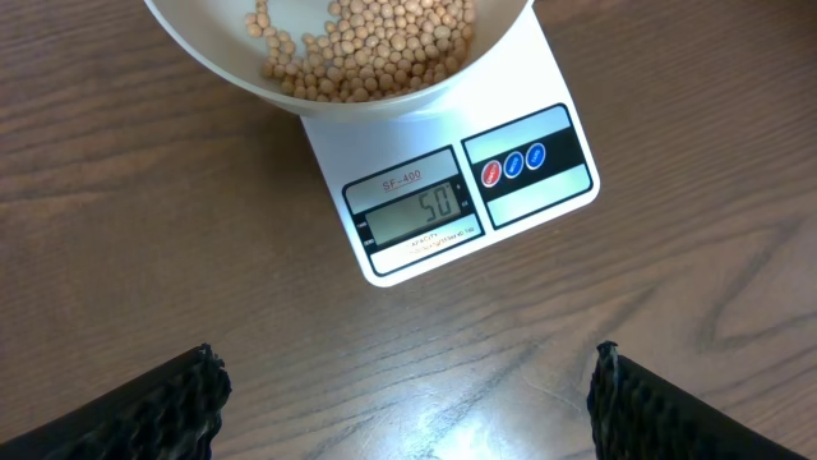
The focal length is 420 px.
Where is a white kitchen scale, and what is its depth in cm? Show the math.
Pixel: (449, 176)
Edges: (335, 200), (571, 100)
Size in pixels = √((571 − 335)² + (200 − 100)²) = 256 px
Real size ≈ 15.2 cm
Distance = focal length × real size ÷ size in pixels = 420 × 15.2 ÷ 256 = 24.9 cm
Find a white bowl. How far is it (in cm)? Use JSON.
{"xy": [194, 24], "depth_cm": 17.6}
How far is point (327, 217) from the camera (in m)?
0.252
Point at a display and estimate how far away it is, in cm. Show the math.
Pixel: (427, 208)
Edges: (371, 230), (455, 198)
Size in pixels = √((455 − 371)² + (230 − 198)²) = 90 px
Real size ≈ 5.1 cm
Distance = focal length × real size ÷ size in pixels = 420 × 5.1 ÷ 90 = 23.8 cm
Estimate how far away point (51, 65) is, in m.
0.246
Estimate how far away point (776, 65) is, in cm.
28.4
